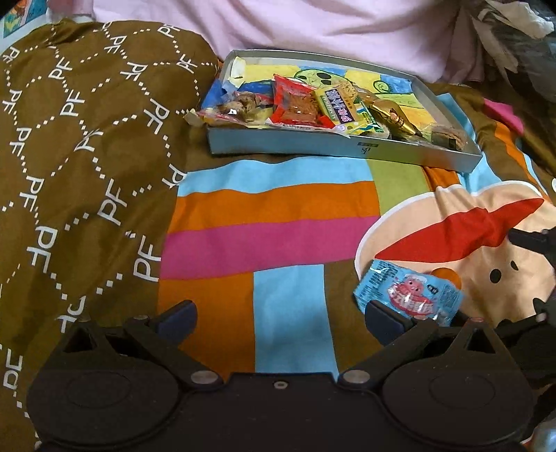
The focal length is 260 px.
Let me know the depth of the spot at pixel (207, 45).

approximately 28.0 cm

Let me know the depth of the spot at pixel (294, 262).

approximately 20.9 cm

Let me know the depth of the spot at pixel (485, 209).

approximately 24.6 cm

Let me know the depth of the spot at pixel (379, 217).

approximately 24.2 cm

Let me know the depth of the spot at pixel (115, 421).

approximately 3.6 cm

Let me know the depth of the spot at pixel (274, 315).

approximately 18.6 cm

